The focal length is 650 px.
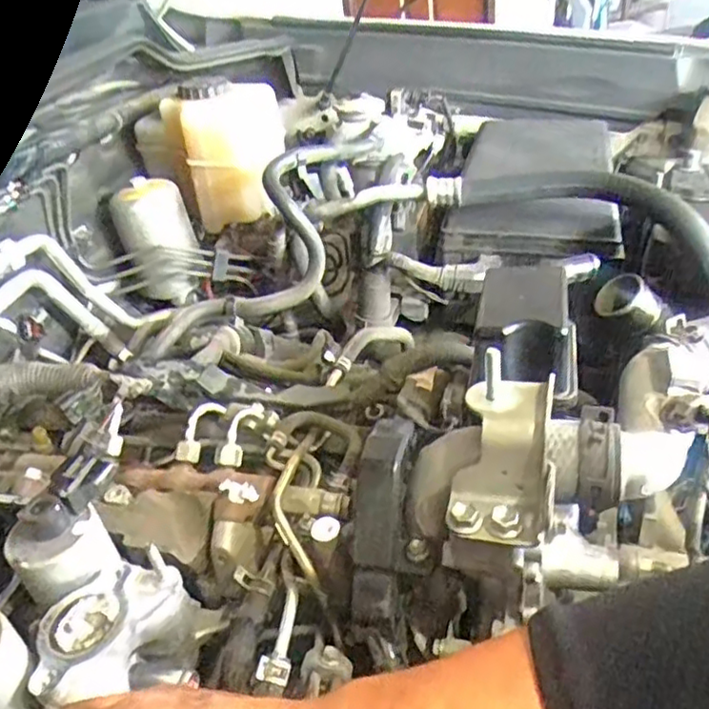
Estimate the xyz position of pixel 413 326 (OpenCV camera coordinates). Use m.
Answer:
(0.068, -0.033, 0.762)

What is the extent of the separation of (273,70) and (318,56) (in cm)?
7.3

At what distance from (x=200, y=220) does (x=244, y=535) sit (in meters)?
0.461

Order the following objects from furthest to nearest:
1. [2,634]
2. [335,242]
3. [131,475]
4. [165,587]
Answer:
[335,242]
[131,475]
[165,587]
[2,634]

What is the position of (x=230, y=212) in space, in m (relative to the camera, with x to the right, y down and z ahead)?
(-0.146, -0.167, 0.768)

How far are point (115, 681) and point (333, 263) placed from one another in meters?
0.581

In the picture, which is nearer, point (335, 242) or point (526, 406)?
point (526, 406)

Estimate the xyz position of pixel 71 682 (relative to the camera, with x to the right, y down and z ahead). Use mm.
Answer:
(-143, 166, 331)

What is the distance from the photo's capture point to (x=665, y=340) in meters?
0.445

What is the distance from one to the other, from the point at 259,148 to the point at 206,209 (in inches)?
3.85

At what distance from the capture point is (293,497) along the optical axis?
0.450m

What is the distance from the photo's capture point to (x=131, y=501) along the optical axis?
461 mm

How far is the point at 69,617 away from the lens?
0.361 metres

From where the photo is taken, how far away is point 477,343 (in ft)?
1.334

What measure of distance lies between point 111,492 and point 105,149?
478 millimetres

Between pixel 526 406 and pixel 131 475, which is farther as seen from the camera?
pixel 131 475

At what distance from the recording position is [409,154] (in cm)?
86.4

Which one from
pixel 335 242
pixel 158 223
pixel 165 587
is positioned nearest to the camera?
pixel 165 587

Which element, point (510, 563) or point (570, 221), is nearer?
point (510, 563)

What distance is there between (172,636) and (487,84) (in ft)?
2.569

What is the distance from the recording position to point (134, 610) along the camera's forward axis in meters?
0.364

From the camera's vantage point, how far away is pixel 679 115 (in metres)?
0.879

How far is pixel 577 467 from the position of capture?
1.206ft
